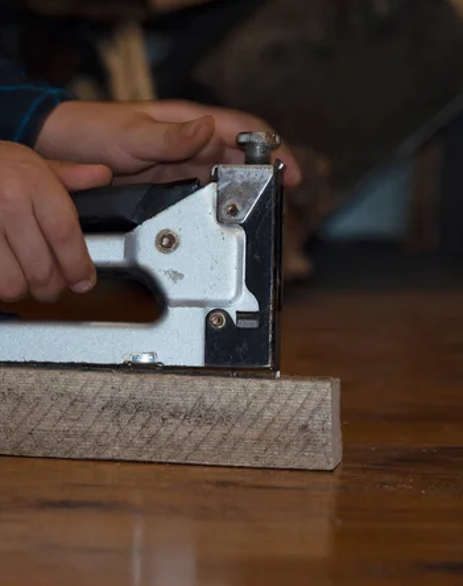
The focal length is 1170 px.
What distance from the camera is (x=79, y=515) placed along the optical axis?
3.40ft

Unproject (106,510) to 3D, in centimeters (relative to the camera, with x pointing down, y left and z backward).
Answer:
(20, 11, -106)

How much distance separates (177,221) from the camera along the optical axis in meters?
1.20

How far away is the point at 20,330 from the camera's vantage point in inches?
49.5

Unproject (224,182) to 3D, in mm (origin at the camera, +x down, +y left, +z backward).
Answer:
(-113, 7, -1193)

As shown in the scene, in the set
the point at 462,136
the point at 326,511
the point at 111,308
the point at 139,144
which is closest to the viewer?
the point at 326,511

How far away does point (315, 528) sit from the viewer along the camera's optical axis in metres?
1.02

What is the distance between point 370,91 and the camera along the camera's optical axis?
124 inches

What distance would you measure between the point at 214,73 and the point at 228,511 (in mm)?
2079

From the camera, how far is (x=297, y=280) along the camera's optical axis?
3.33m

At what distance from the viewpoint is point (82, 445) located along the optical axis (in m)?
1.24

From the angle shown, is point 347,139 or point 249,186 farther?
point 347,139

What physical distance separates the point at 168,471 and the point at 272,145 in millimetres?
354

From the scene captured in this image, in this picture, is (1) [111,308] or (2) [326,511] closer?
(2) [326,511]

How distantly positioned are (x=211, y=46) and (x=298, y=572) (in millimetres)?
2505

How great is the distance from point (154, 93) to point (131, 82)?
0.10 meters

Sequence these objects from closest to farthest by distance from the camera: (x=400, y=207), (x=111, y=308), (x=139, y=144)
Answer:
1. (x=139, y=144)
2. (x=111, y=308)
3. (x=400, y=207)

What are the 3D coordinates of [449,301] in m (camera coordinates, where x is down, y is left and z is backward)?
(0.02, -0.56, -3.02)

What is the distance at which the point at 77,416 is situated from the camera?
1.23 metres

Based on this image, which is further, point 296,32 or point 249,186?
point 296,32

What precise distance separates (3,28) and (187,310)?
9.15ft

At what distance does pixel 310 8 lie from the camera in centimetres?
301

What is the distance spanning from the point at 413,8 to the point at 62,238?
2.13 meters
